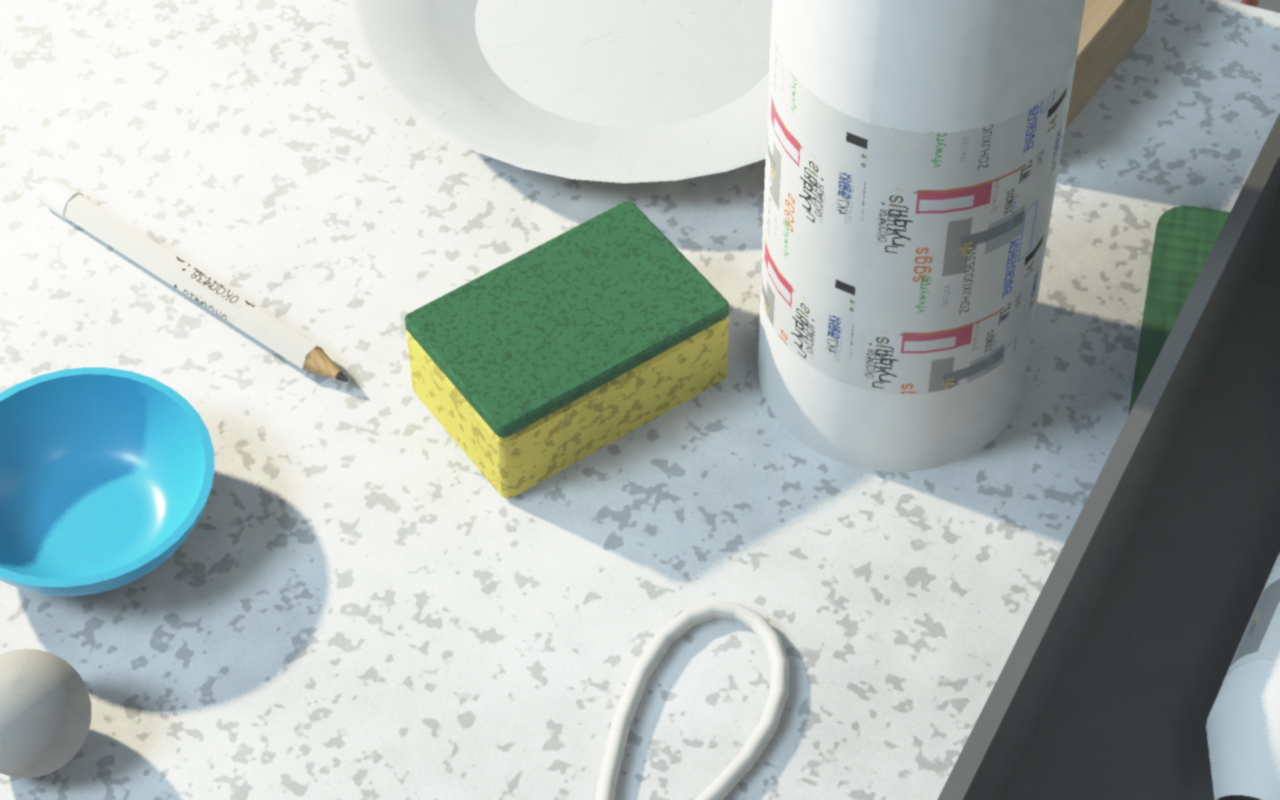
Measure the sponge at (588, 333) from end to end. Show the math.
Physical size ≈ 9.7 cm
Edge pixels: (436, 418), (699, 272)
Size in pixels = sqrt((699 - 436)^2 + (418 - 272)^2) = 301 px
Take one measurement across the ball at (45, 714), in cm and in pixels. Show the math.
Physical size ≈ 3.5 cm
Edge pixels: (45, 774), (46, 652)
Size in pixels = sqrt((46 - 45)^2 + (774 - 652)^2) = 122 px
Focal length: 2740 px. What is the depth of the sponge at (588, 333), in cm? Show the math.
Distance = focal length * physical size / size in pixels = 2740 * 9.7 / 301 = 88.3 cm
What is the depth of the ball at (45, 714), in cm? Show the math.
Distance = focal length * physical size / size in pixels = 2740 * 3.5 / 122 = 78.6 cm
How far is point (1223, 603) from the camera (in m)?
0.841
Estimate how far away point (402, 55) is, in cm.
97.7
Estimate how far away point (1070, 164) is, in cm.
96.5
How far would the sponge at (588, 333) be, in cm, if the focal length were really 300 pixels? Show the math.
Distance = focal length * physical size / size in pixels = 300 * 9.7 / 301 = 9.7 cm
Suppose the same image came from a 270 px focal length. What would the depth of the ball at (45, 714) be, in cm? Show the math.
Distance = focal length * physical size / size in pixels = 270 * 3.5 / 122 = 7.7 cm
